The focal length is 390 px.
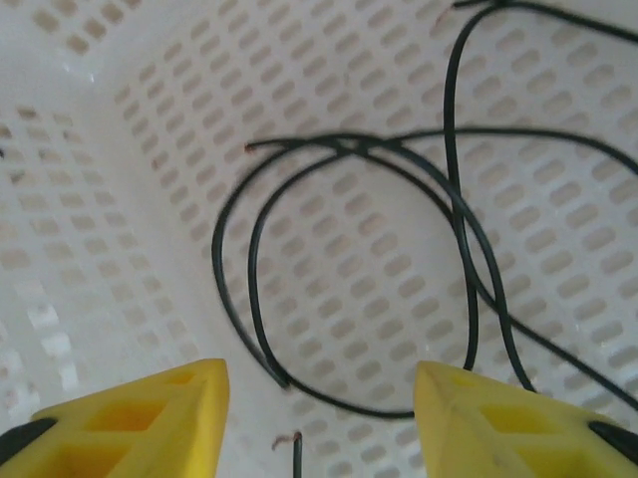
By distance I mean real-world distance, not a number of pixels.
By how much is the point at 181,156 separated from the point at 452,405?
0.484 ft

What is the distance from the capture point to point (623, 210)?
13.2 centimetres

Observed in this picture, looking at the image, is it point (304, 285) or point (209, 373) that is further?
point (304, 285)

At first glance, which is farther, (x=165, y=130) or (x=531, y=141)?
(x=165, y=130)

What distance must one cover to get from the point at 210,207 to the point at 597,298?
0.150m

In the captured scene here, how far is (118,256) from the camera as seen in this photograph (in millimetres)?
152

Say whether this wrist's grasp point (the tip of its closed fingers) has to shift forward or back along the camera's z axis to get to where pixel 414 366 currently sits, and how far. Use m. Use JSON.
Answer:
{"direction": "forward", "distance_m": 0.054}

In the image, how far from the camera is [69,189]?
151 millimetres

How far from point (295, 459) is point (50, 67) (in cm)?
19.2

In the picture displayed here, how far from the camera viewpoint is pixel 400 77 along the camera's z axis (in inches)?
5.90

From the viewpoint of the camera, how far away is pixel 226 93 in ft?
0.547

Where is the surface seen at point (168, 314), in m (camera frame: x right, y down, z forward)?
(-0.059, 0.030, 0.156)

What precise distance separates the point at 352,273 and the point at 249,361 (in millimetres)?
56

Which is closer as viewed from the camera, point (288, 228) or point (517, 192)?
point (517, 192)

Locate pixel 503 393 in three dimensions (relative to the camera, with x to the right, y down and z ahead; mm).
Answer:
(35, 29, 73)

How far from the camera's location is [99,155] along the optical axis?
0.171 meters

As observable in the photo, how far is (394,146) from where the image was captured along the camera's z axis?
5.79 inches

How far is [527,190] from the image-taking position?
13.9 centimetres

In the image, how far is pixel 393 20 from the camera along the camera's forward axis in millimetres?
150

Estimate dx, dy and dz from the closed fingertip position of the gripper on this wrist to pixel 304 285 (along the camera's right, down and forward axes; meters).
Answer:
(-0.006, -0.015, 0.064)

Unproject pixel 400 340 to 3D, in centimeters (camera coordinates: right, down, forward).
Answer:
(3.2, 3.9, 14.9)

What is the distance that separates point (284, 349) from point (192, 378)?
0.083 meters

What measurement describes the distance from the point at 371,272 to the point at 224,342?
0.067 metres

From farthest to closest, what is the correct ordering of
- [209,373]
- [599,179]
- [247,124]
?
[247,124], [599,179], [209,373]

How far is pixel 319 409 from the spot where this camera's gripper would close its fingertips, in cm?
7.2

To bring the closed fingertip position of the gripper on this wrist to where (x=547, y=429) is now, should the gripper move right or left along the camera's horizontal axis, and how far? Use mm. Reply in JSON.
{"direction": "right", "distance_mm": 37}

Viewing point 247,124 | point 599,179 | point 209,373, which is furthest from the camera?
point 247,124
